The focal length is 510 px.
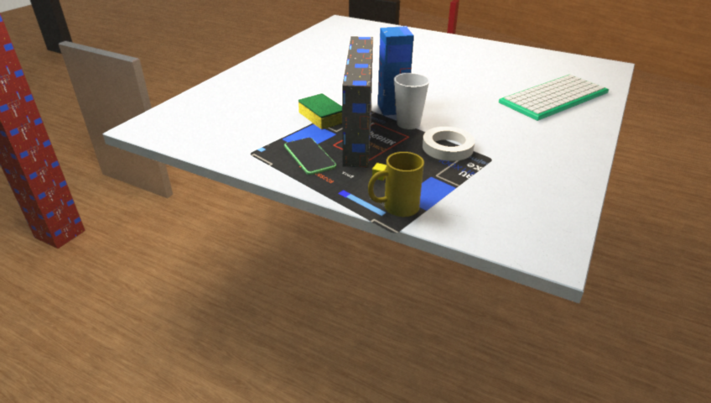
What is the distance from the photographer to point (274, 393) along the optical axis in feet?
4.814

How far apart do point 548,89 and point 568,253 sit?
26.48 inches

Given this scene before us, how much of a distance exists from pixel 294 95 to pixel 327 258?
29.20 inches

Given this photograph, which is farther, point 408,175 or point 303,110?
point 303,110

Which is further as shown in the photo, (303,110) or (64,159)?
(64,159)

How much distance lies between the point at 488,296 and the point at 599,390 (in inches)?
17.40

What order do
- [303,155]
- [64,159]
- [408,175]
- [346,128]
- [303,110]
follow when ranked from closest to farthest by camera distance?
[408,175], [346,128], [303,155], [303,110], [64,159]

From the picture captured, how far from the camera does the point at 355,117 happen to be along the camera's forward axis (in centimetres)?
102.8

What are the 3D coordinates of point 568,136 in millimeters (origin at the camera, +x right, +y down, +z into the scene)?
(509, -155, 1215)

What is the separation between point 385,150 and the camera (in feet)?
3.786

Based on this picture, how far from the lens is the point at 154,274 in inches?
73.03

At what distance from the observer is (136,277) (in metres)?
1.844

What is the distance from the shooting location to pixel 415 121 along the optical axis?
1226mm

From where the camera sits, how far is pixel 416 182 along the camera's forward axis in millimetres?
918

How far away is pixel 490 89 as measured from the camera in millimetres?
1435

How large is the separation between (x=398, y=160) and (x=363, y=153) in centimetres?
13.6

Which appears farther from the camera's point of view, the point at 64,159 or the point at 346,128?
the point at 64,159

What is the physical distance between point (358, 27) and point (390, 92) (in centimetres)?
72.9

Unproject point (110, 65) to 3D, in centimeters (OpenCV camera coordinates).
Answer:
(-93.6, -51.7, 194.6)

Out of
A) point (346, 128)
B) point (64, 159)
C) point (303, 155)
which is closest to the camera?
point (346, 128)

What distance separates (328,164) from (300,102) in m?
0.261

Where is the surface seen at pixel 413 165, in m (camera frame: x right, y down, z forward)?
(0.109, -0.067, 0.958)

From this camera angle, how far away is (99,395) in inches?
57.45
